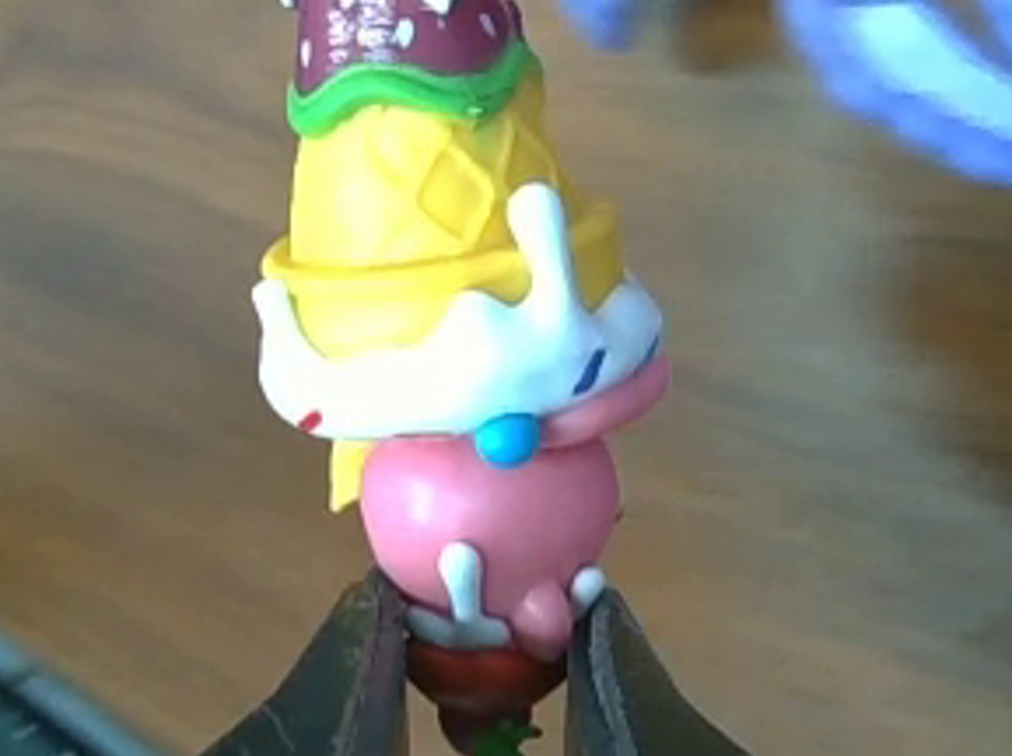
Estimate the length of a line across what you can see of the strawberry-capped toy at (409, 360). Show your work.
True span: about 3.5 cm
Edges: (283, 419), (620, 262)
Span in pixels = sqrt((620 - 283)^2 + (419 - 262)^2) = 372 px
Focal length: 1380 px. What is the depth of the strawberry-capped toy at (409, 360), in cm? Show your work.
Distance from the camera = focal length * true span / span in pixels = 1380 * 3.5 / 372 = 13.0 cm
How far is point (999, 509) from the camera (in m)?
0.177
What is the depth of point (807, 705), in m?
0.204
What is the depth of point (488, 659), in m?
0.134
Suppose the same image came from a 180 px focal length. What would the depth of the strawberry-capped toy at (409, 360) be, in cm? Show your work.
Distance from the camera = focal length * true span / span in pixels = 180 * 3.5 / 372 = 1.7 cm
